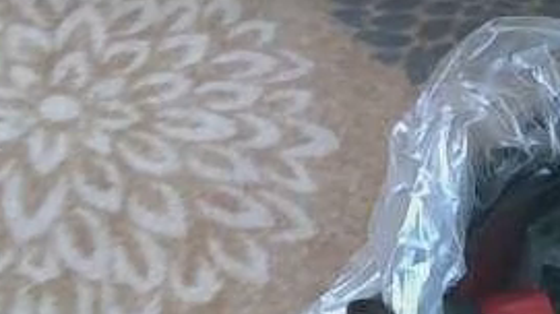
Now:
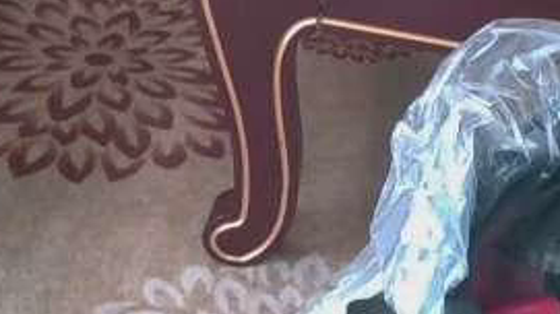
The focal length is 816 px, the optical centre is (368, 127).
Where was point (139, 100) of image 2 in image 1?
out of view
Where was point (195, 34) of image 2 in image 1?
out of view
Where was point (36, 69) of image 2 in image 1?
out of view
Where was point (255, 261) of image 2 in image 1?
out of view
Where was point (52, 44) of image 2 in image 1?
out of view
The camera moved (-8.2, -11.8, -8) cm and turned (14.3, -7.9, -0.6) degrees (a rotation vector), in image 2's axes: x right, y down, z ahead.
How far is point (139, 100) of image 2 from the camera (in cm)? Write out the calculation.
Match in image 1: out of view, so can't triangulate
Depth by eye ≈ 113.4 cm
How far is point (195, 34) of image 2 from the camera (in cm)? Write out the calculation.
Match in image 1: out of view, so can't triangulate
Depth by eye ≈ 131.2 cm
